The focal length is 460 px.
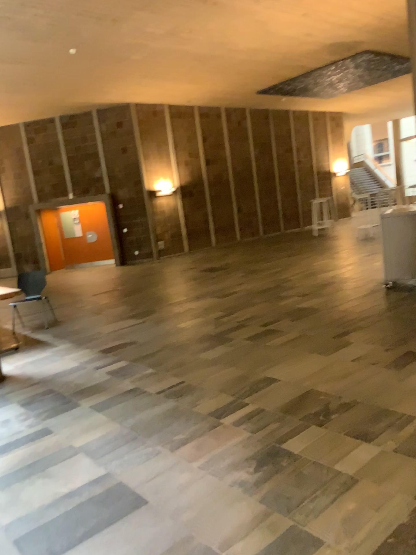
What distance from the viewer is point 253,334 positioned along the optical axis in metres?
4.88

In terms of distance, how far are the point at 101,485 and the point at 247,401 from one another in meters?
1.21

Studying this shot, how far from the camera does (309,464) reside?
8.06ft

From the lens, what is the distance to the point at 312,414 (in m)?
3.01

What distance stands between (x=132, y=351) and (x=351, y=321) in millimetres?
2346

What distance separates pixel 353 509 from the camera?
208 cm

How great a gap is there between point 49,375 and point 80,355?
0.52 meters

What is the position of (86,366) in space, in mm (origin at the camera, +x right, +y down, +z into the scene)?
(-1202, 890, 4520)

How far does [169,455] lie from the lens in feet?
8.98

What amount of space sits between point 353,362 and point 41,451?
2468 millimetres

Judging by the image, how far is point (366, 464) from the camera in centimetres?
239

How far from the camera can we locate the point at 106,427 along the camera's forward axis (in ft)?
10.6

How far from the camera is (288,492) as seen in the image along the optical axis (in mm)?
2254

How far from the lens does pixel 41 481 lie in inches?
104

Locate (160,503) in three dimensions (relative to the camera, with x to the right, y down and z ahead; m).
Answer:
(-0.24, 1.14, 2.30)

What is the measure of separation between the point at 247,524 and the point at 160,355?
266cm

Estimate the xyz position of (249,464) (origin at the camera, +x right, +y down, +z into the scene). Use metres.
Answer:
(0.22, 1.04, 2.53)
